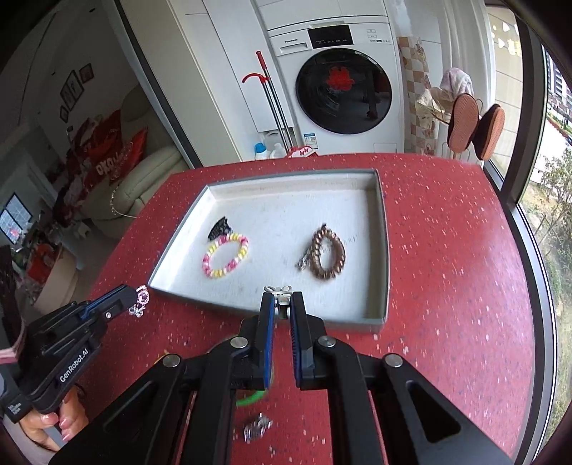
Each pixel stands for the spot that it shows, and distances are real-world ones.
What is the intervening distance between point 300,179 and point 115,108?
2675 mm

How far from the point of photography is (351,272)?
0.226 meters

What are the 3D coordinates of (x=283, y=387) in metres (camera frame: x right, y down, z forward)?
(0.004, 0.134, 0.176)

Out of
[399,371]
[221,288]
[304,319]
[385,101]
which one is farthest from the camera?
[385,101]

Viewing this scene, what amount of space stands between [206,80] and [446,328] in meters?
1.122

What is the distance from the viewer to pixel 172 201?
462 mm

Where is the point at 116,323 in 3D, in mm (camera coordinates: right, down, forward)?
(-280, 136, 282)

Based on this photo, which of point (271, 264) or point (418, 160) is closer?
point (271, 264)

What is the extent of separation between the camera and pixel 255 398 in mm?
165

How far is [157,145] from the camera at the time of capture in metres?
1.210

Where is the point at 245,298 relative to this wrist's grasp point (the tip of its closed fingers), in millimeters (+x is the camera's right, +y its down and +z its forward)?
(-41, 25, 117)

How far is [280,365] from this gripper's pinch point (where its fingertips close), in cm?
10.1

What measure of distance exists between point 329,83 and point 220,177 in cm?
84.8

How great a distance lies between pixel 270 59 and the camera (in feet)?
2.682

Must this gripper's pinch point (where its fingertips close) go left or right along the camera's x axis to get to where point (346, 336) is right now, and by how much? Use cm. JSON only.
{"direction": "right", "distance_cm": 6.2}

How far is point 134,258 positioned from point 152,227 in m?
0.082

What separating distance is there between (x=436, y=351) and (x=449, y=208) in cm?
19.6

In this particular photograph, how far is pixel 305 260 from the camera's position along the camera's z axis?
24.8cm

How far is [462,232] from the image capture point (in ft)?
0.687

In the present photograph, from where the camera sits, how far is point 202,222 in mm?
361

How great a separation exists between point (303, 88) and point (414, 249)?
106.4 cm

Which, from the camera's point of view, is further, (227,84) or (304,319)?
(227,84)

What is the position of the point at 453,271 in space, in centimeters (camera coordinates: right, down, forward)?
(19.4, 3.0, 18.8)

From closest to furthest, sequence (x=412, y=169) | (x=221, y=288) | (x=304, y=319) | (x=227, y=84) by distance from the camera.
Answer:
1. (x=304, y=319)
2. (x=221, y=288)
3. (x=412, y=169)
4. (x=227, y=84)

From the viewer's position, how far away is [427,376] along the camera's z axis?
138 mm

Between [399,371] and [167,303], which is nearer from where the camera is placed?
[399,371]

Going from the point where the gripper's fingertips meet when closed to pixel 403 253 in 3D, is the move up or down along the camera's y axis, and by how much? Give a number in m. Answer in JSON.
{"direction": "up", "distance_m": 0.026}
